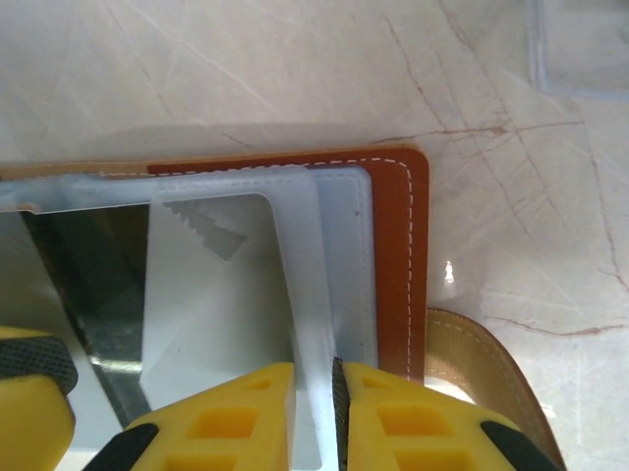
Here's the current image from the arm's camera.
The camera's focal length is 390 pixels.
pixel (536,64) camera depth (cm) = 6.7
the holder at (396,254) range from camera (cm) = 8.3
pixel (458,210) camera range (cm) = 8.1
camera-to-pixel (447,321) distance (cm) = 9.0
